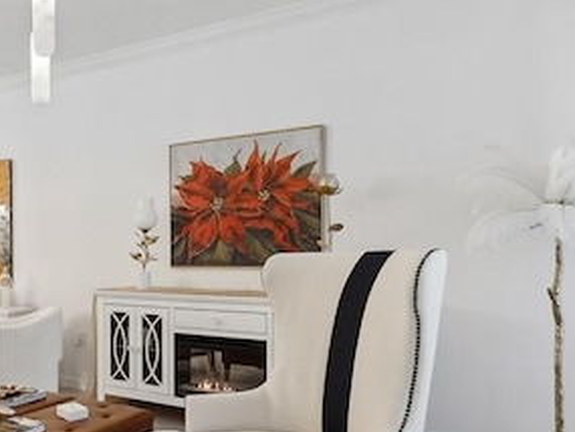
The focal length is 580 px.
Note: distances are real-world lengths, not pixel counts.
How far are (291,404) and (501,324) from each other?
165 centimetres

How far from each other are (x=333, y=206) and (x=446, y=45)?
1031 mm

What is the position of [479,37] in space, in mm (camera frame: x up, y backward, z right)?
(911, -3460, 936)

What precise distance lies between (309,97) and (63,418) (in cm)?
247

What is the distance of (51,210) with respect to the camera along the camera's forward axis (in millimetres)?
4449

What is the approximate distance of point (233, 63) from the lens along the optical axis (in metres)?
3.97

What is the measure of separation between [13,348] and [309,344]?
2223mm

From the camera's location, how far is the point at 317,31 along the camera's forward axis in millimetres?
3768

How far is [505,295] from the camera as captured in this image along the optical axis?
10.9ft

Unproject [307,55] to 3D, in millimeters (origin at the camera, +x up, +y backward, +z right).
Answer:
(969, -3788, 79)

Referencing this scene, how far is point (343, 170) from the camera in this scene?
367 centimetres

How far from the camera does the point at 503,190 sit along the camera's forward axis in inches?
130

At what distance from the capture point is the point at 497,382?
332 centimetres

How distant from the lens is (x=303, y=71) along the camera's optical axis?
3.79 metres

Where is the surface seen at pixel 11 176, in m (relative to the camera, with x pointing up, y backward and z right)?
(0.35, -4.60, -2.35)

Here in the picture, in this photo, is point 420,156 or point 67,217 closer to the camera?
point 420,156

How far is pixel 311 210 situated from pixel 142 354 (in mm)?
1396

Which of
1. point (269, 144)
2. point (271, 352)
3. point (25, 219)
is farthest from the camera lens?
point (25, 219)

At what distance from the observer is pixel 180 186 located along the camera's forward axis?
13.2 feet

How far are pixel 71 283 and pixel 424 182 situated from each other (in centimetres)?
266

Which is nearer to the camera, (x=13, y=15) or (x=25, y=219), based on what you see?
(x=13, y=15)

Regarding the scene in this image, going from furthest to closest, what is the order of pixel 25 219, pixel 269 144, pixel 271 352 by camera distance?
pixel 25 219
pixel 269 144
pixel 271 352
